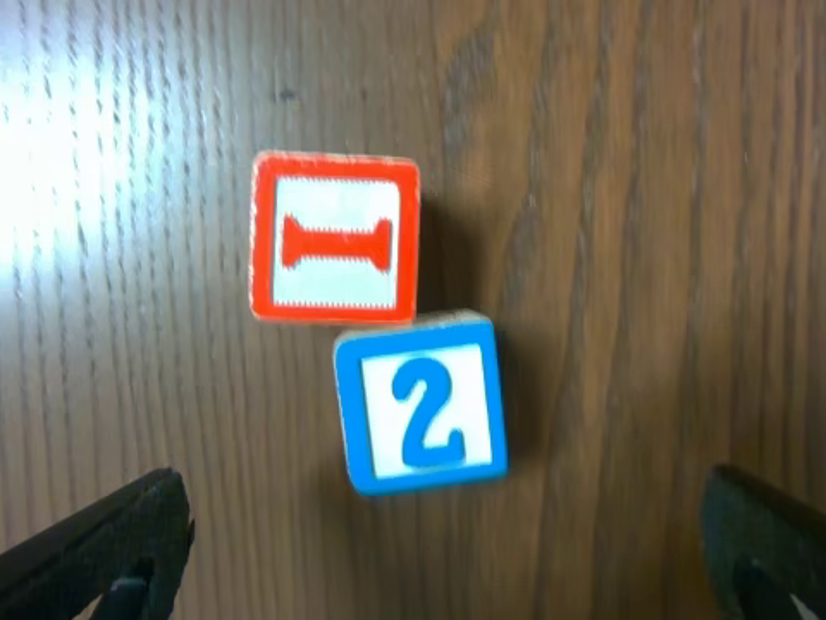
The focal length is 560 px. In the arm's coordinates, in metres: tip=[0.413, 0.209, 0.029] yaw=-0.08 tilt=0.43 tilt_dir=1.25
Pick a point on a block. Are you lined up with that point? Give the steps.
Block: pixel (417, 371)
Spot straight below the gripper: (428, 495)
Gap right in the image ≈ -0.003 m
Gap up in the image ≈ 0.023 m
Image right, in the arm's axes = (cos(yaw), sin(yaw)) = (cos(-0.08), sin(-0.08)) = (0.997, -0.080)
Image up, in the arm's axes = (-sin(yaw), cos(yaw)) = (0.080, 0.997)
Move = gap right * image right + gap up * image up = -0.003 * (0.997, -0.080) + 0.023 * (0.080, 0.997) = (-0.001, 0.023) m
Target = tip + move = (0.413, 0.209) + (-0.001, 0.023) = (0.412, 0.232) m
Distance to move = sqrt((-0.001)^2 + 0.023^2) = 0.023 m
Lined up (within 0.02 m)? 0.023 >= 0.02, so no
